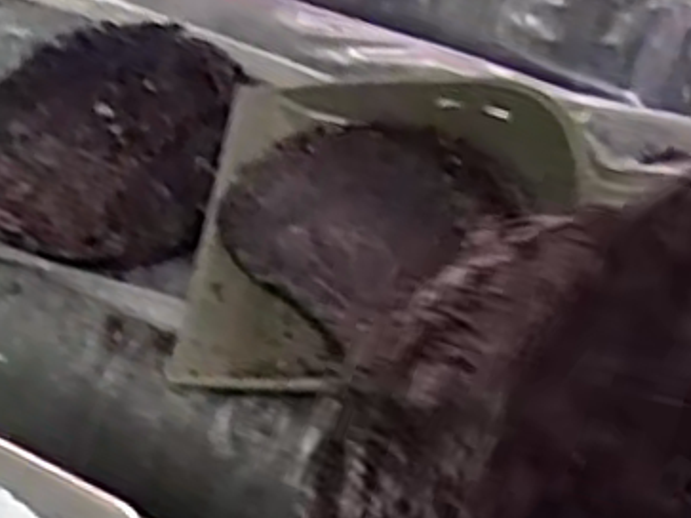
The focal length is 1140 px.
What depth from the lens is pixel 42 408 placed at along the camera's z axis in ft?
2.266

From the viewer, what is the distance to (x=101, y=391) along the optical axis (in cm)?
66.9

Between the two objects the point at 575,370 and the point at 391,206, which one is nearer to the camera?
the point at 575,370

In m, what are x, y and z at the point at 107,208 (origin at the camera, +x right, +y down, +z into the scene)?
(-0.149, -0.032, 0.719)

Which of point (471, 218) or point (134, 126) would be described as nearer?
point (471, 218)

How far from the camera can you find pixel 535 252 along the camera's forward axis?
32.7cm

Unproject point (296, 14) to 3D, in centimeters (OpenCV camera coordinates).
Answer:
(-3.6, -18.0, 83.6)

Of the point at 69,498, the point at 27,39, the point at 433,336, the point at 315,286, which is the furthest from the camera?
the point at 27,39

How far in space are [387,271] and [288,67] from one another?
198 mm

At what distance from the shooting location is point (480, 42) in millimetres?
865

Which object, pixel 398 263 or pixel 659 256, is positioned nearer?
pixel 659 256

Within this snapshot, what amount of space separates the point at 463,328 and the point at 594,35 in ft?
1.964

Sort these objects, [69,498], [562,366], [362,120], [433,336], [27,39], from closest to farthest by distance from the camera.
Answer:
[562,366] → [433,336] → [69,498] → [362,120] → [27,39]

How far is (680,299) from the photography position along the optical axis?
29.6 cm

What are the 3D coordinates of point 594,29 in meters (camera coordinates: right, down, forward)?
(0.189, -0.174, 0.857)

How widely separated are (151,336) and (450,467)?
0.448 meters

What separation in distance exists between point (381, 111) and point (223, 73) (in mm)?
116

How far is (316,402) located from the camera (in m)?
0.644

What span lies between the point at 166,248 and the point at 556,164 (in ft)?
0.810

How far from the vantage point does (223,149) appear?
0.743 m

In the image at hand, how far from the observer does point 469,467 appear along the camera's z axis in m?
0.258

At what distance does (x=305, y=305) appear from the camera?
0.636 meters

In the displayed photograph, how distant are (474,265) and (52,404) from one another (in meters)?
0.419
